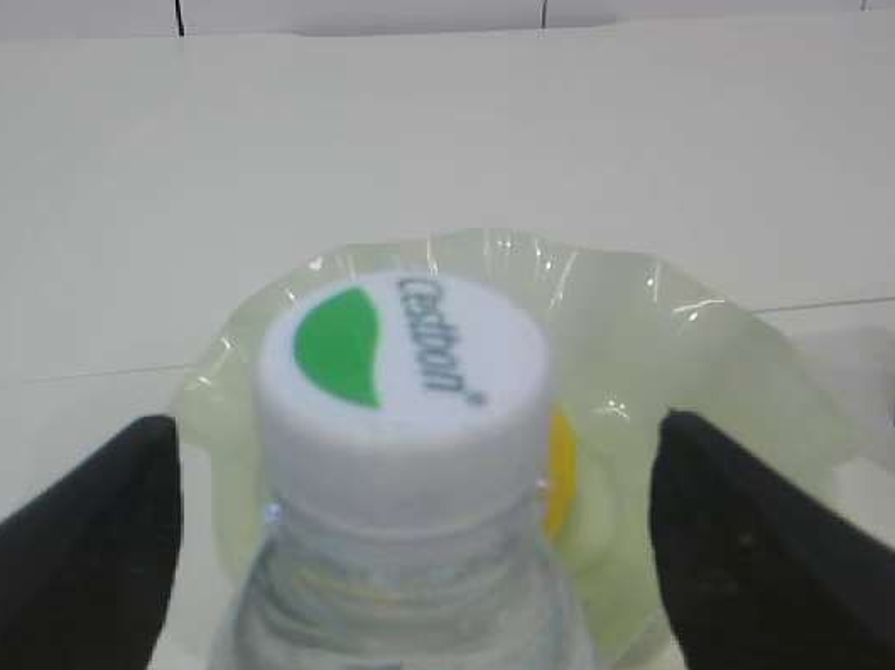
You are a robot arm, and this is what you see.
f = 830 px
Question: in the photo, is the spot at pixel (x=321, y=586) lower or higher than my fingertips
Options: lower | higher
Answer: lower

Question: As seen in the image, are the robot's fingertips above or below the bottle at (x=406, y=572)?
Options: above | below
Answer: above

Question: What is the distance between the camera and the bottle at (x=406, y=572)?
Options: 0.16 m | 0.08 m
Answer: 0.08 m

